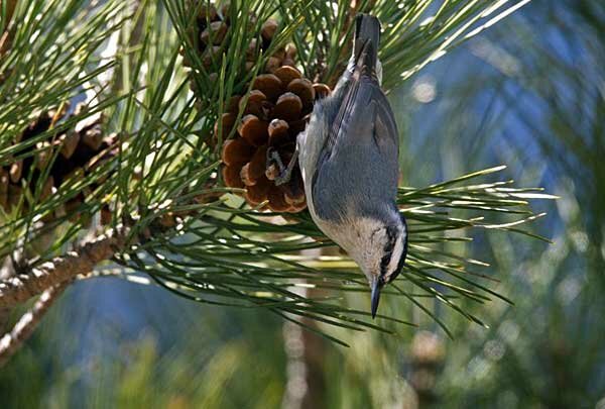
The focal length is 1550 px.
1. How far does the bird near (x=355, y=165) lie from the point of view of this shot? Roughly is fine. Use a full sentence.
As far as I can tell, the bird near (x=355, y=165) is 664 millimetres from the camera.
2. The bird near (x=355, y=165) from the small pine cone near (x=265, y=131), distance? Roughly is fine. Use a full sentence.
As the crow flies, the bird near (x=355, y=165) to the small pine cone near (x=265, y=131) is 102 millimetres.
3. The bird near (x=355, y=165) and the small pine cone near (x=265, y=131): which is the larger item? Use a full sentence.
Comparing the bird near (x=355, y=165) and the small pine cone near (x=265, y=131), the one that measures more along its longest axis is the bird.
